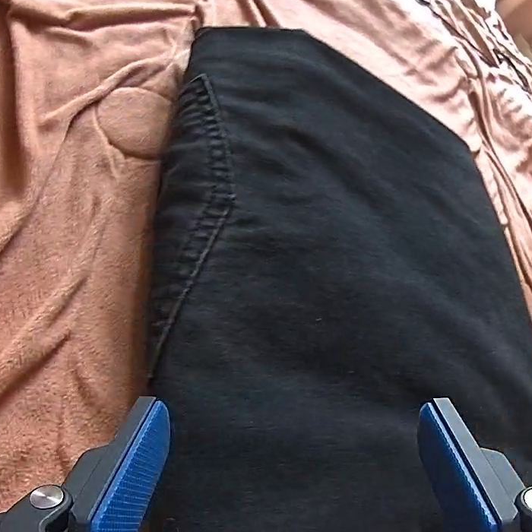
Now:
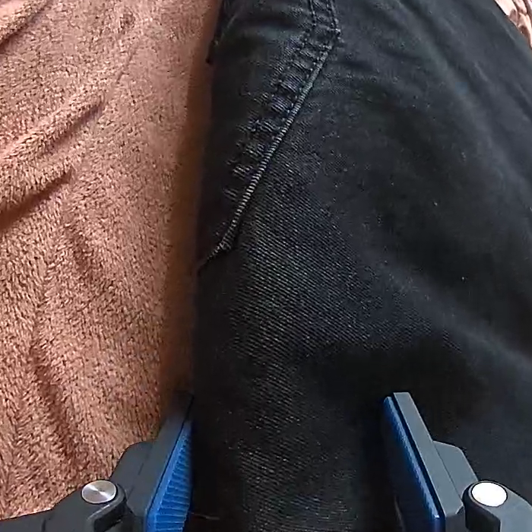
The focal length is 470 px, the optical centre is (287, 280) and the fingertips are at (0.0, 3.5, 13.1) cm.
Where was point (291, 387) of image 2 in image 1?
[192, 461]
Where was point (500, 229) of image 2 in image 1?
[389, 328]
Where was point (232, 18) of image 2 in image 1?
[160, 195]
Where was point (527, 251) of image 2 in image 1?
[419, 341]
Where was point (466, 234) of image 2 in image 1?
[352, 337]
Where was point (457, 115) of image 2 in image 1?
[346, 240]
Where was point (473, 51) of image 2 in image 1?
[379, 166]
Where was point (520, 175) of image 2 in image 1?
[421, 273]
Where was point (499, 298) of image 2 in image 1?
[390, 383]
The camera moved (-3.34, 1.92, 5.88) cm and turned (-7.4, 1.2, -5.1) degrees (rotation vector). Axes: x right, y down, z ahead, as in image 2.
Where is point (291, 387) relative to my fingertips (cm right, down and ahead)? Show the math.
In image 1: (192, 461)
Lens distortion: too large to triangulate
Depth by eye ≈ 9.8 cm
Right of the camera = (x − centre x) × depth / focal length = (291 − 287) × 9.8 / 470 = 0.1 cm
Down from the camera = (y − centre y) × depth / focal length = (387 − 280) × 9.8 / 470 = 2.2 cm
Offset = (right, down, depth) − fingertips = (0.1, 2.2, 9.8) − (0.0, 3.5, 13.1) = (0.1, -1.3, -3.3) cm
Between the fingers? no
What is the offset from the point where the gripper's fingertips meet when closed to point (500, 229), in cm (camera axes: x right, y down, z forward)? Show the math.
In image 1: (389, 328)
Lens distortion: too large to triangulate
Depth by eye ≈ 15.3 cm
Right of the camera ≈ 7.5 cm
Down from the camera ≈ -1.8 cm
Offset = (right, down, depth) − fingertips = (7.5, -1.8, 15.3) − (0.0, 3.5, 13.1) = (7.5, -5.3, 2.2) cm
Between the fingers? no
